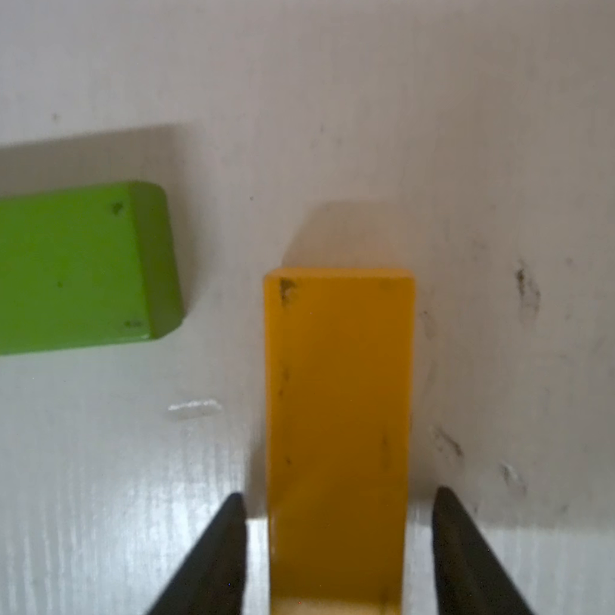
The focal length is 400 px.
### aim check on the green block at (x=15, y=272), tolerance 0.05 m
No.

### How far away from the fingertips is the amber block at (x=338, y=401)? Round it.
0.04 m.

